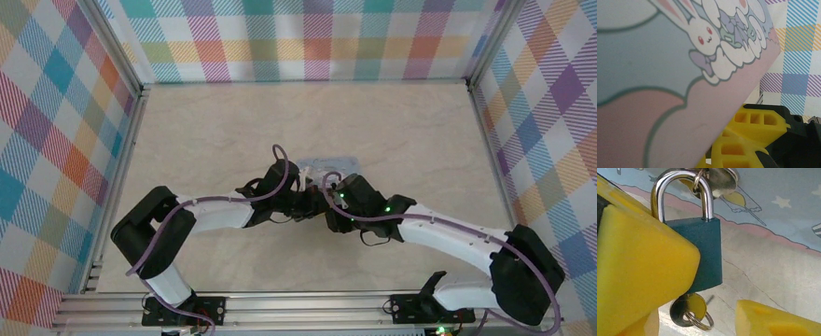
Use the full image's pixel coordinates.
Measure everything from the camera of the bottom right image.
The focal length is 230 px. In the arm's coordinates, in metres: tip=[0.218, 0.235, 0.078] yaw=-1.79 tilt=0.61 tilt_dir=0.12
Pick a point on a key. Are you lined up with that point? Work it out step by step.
Key: at (690, 311)
Where the gripper would land if lowered straight down: (696, 312)
Error right in the image ≈ 0.002 m
Error up in the image ≈ 0.002 m
Image right, in the arm's axes = (cos(yaw), sin(yaw)) = (cos(-1.79), sin(-1.79)) = (-0.217, -0.976)
Image up, in the arm's axes = (-sin(yaw), cos(yaw)) = (0.976, -0.217)
Move = error right × image right + error up × image up = 0.002 × (-0.217, -0.976) + 0.002 × (0.976, -0.217) = (0.002, -0.002) m
Target = tip + move = (0.218, 0.235) + (0.002, -0.002) = (0.220, 0.233) m
Distance to move = √(0.002² + (-0.002)²) = 0.003 m
Lined up (within 0.02 m)? 0.003 < 0.02, so yes
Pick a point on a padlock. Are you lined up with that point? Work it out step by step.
Padlock: at (701, 251)
Where the gripper would land if lowered straight down: (696, 312)
Error right in the image ≈ 0.007 m
Error up in the image ≈ 0.024 m
Image right, in the arm's axes = (cos(yaw), sin(yaw)) = (cos(-1.79), sin(-1.79)) = (-0.217, -0.976)
Image up, in the arm's axes = (-sin(yaw), cos(yaw)) = (0.976, -0.217)
Move = error right × image right + error up × image up = 0.007 × (-0.217, -0.976) + 0.024 × (0.976, -0.217) = (0.022, -0.012) m
Target = tip + move = (0.218, 0.235) + (0.022, -0.012) = (0.240, 0.223) m
Distance to move = √(0.022² + (-0.012)²) = 0.025 m
Lined up (within 0.02 m)? 0.025 ≥ 0.02, so no
